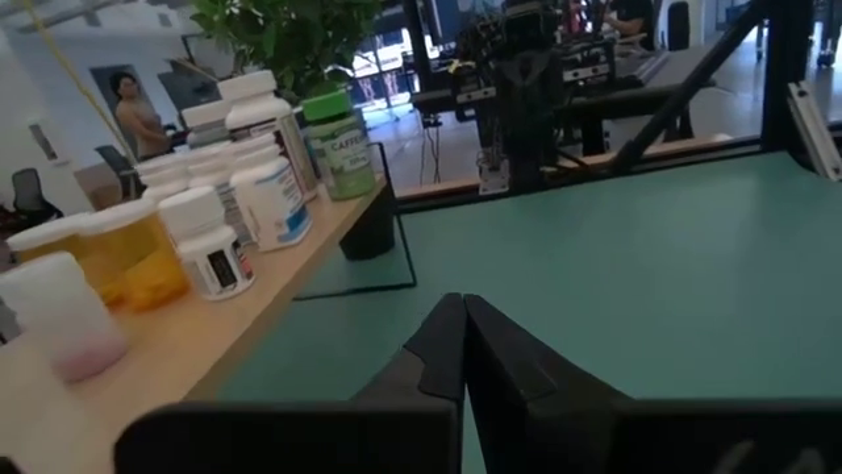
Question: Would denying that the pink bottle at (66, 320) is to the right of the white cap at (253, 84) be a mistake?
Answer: no

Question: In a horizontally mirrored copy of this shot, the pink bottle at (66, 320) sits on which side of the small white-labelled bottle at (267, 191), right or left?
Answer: right

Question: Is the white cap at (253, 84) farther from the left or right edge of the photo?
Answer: right

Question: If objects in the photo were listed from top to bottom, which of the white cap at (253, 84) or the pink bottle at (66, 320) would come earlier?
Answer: the white cap

